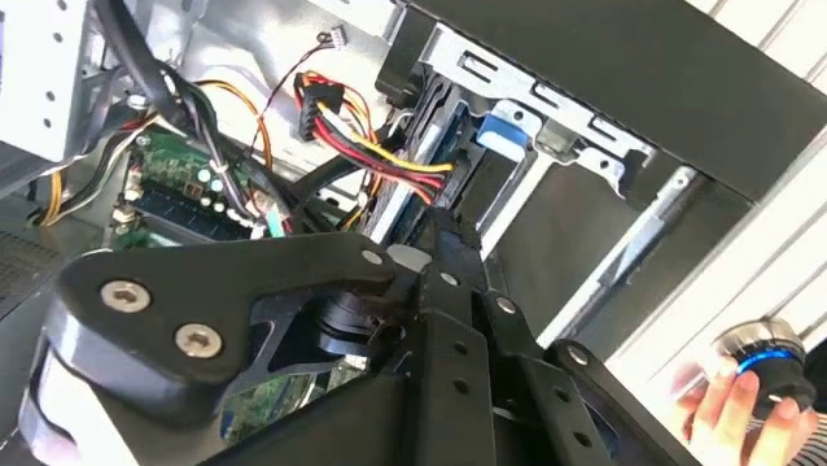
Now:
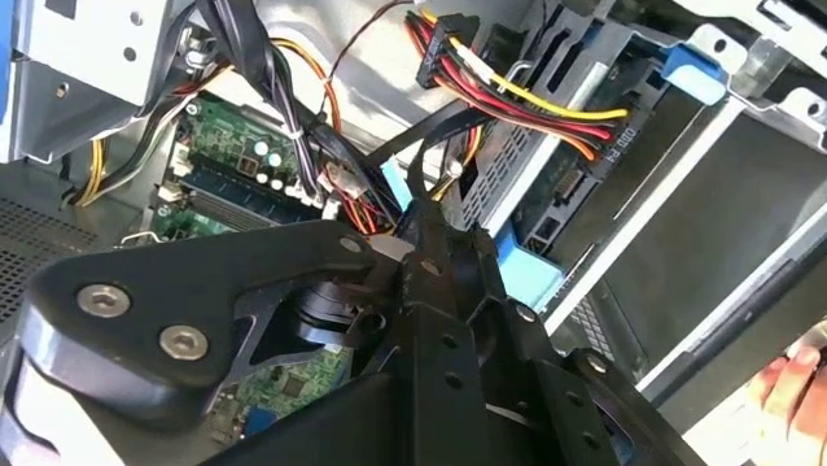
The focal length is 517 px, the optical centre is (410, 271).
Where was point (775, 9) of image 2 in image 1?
[545, 93]
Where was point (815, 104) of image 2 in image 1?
[605, 161]
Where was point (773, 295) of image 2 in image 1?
[590, 314]
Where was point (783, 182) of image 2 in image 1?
[622, 215]
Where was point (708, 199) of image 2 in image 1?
[579, 225]
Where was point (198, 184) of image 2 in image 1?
[146, 208]
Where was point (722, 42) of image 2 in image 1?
[519, 113]
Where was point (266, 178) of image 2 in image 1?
[209, 202]
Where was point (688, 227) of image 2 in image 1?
[565, 250]
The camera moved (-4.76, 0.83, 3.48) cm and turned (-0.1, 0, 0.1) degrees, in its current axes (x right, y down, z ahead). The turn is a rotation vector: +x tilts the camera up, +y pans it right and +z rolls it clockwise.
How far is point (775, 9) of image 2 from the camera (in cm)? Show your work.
Same point in image 1: (545, 93)
Lens distortion: small
With the camera's turn undone = (545, 93) rotated by (0.1, 0, -0.1) degrees = (545, 92)
Parallax in x = 545 − 775 = -230 px
Pixels from centre = 545 − 410 = 135 px
Depth = (focal length × move right − pixels from centre × move ahead) ÷ parallax = (517 × (-4.76) − 135 × 3.48) ÷ (-230) = (-2460.92 − 469.8) ÷ (-230) = -2930.72 ÷ (-230) = 12.7 cm
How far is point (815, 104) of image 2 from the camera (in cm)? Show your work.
Same point in image 1: (605, 161)
Lens distortion: small
With the camera's turn undone = (605, 161) rotated by (0.1, 0, -0.1) degrees = (605, 160)
Parallax in x = 605 − 815 = -210 px
Pixels from centre = 605 − 410 = 195 px
Depth = (focal length × move right − pixels from centre × move ahead) ÷ parallax = (517 × (-4.76) − 195 × 3.48) ÷ (-210) = (-2460.92 − 678.6) ÷ (-210) = -3139.52 ÷ (-210) = 15.0 cm
